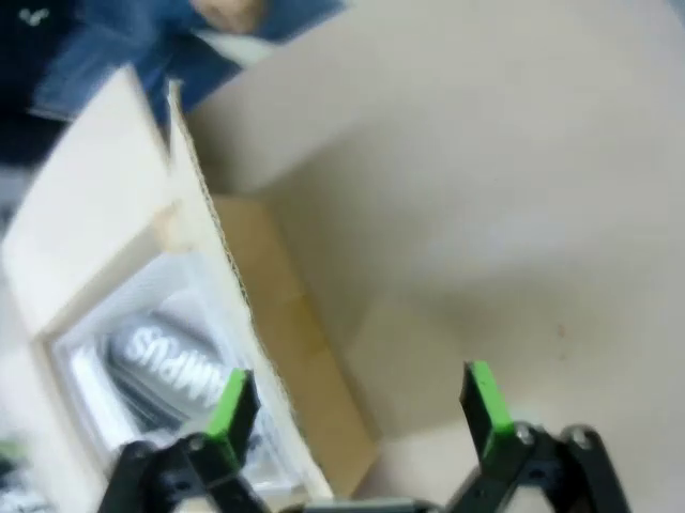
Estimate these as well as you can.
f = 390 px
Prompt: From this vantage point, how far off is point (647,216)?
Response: About 22.6 cm.

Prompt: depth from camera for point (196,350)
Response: About 35.2 cm.

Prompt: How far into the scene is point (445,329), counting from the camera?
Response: About 29.6 cm.

